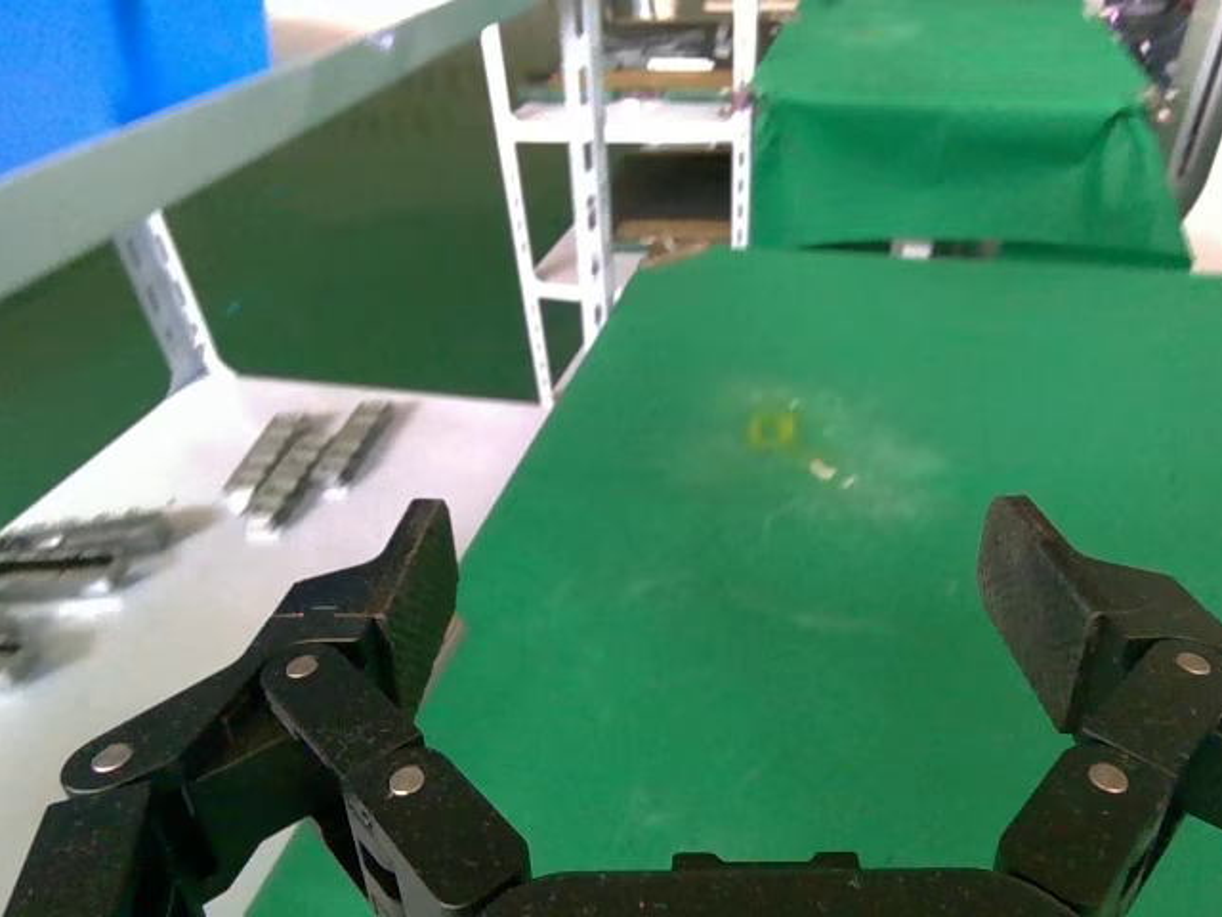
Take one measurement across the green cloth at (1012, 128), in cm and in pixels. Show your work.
Physical span ~ 56.7 cm
Edges: (759, 116), (1153, 136)
Span in pixels = sqrt((1153 - 759)**2 + (136 - 116)**2) = 395 px
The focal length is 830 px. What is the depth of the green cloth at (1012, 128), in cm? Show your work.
Depth = focal length * physical span / span in pixels = 830 * 56.7 / 395 = 119.1 cm
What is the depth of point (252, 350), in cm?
223.8
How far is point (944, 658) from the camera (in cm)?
41.4
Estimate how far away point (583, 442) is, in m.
0.57
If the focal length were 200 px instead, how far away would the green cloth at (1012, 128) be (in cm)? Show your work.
Depth = focal length * physical span / span in pixels = 200 * 56.7 / 395 = 28.7 cm
